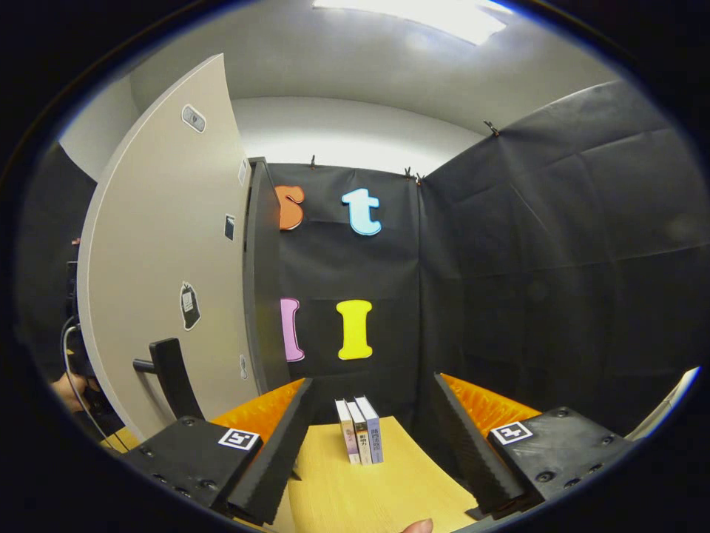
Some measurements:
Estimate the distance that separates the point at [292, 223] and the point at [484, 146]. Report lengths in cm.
I'd say 94.6 cm.

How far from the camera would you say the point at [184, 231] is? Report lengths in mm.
Somewhere near 198 mm.

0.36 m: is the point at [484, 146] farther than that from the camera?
Yes

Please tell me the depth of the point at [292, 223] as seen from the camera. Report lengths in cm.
I'd estimate 107.4 cm.

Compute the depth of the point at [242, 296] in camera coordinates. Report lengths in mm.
The point at [242, 296] sits about 404 mm away.

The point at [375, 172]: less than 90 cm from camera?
No

